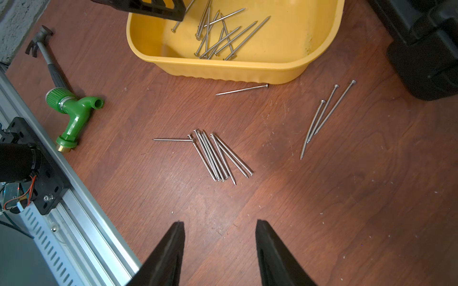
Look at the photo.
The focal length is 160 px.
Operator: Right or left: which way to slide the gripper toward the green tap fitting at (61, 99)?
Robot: left
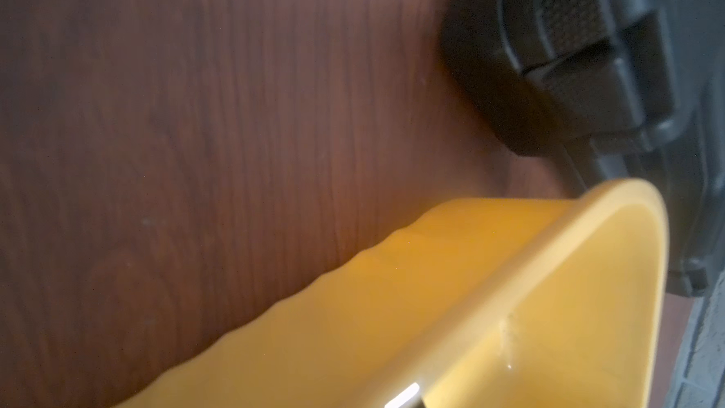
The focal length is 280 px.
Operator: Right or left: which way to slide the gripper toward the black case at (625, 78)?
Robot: right
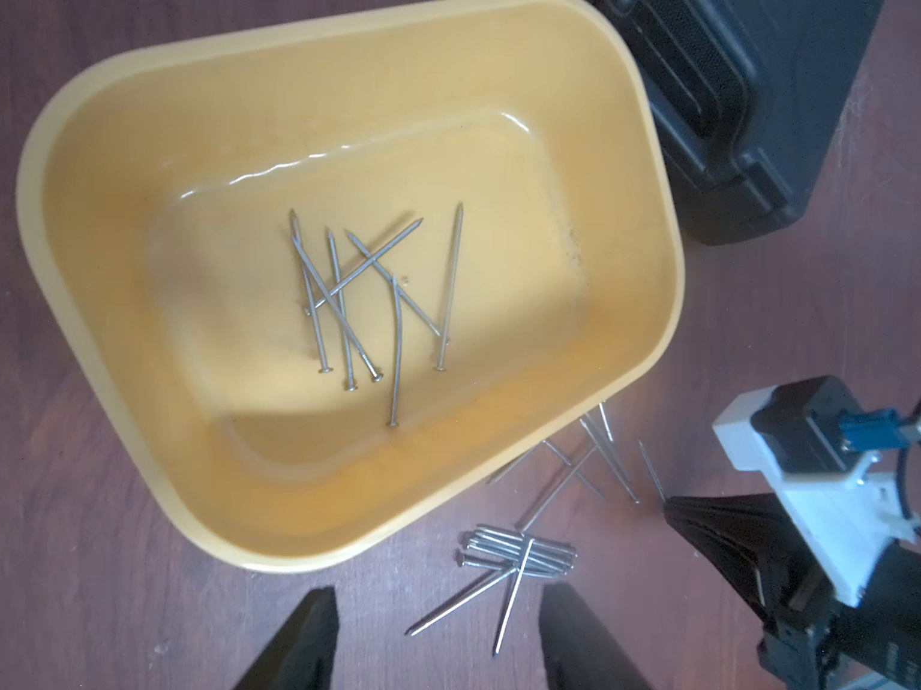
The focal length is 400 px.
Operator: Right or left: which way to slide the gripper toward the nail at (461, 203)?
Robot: right
